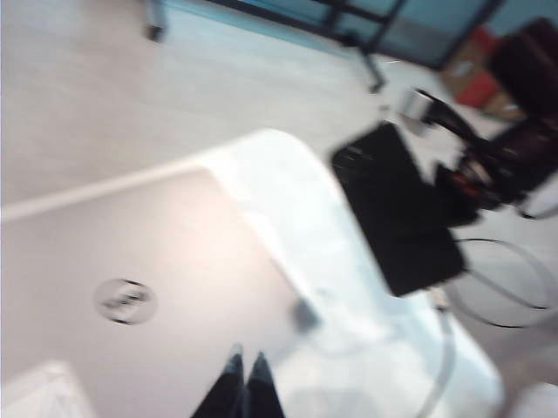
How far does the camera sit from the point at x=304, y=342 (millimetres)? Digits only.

417

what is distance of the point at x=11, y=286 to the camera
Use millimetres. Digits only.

318

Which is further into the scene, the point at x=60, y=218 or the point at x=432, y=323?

point at x=432, y=323

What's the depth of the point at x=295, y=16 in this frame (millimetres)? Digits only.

2456

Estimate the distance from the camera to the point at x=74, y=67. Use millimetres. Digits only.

1458

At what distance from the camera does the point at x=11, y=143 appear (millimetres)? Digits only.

1173

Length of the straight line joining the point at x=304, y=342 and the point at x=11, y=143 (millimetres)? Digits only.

1173

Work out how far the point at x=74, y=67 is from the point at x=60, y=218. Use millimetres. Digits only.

1339

